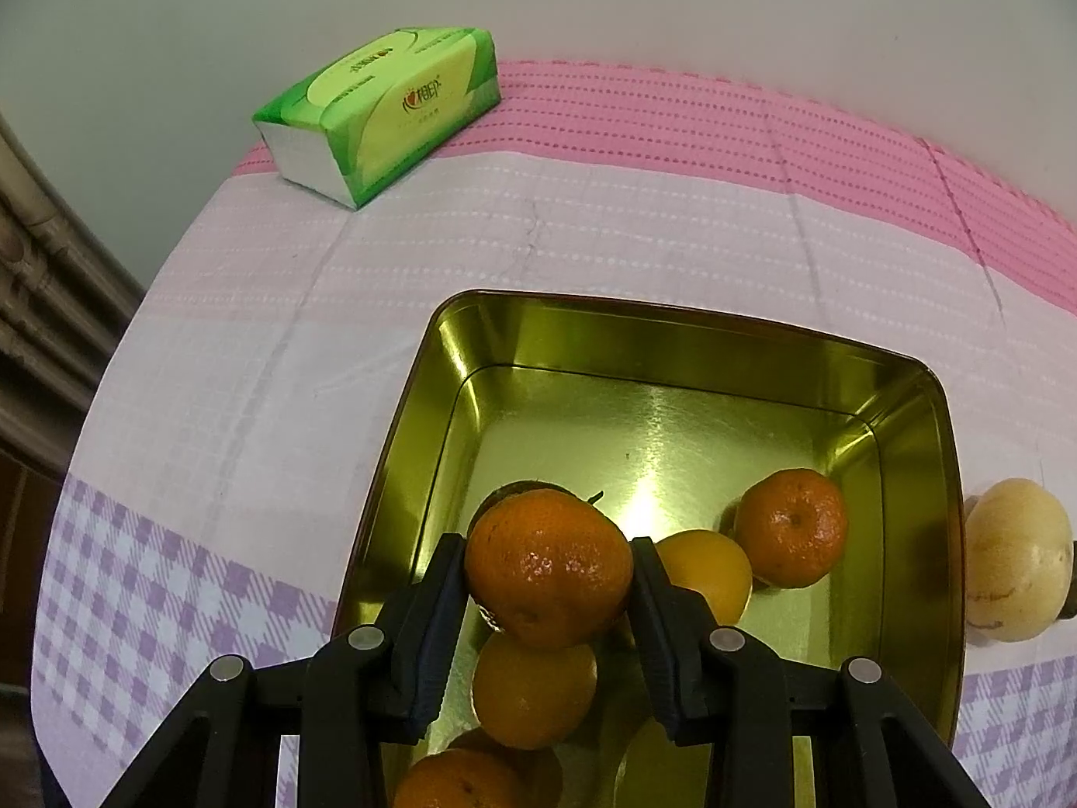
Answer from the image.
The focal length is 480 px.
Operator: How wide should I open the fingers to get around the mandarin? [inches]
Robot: 1.5
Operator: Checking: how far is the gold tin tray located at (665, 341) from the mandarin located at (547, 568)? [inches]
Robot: 3.4
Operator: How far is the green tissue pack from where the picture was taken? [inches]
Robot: 7.9
